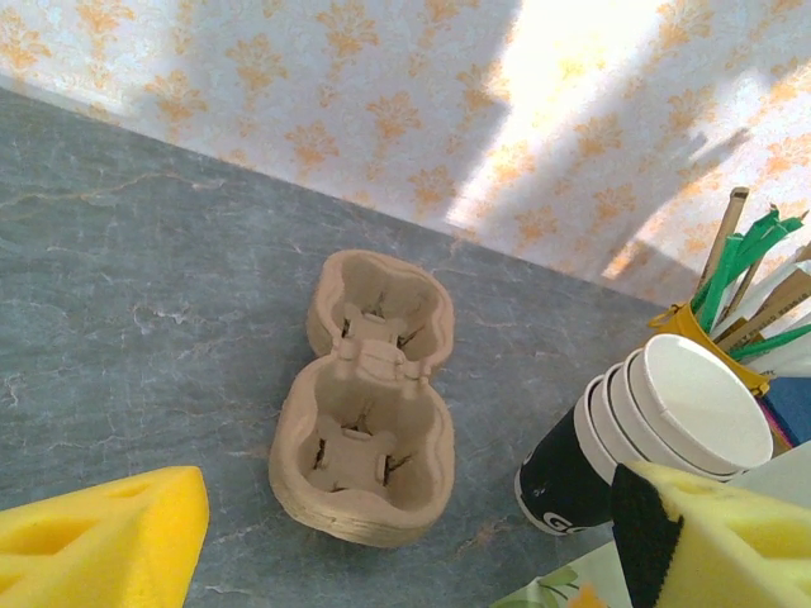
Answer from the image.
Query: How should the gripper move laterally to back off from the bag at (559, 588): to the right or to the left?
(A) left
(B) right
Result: A
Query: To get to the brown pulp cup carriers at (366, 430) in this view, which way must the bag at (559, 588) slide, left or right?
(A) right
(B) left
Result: B
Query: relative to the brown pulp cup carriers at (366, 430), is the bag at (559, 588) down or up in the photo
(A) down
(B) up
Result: A
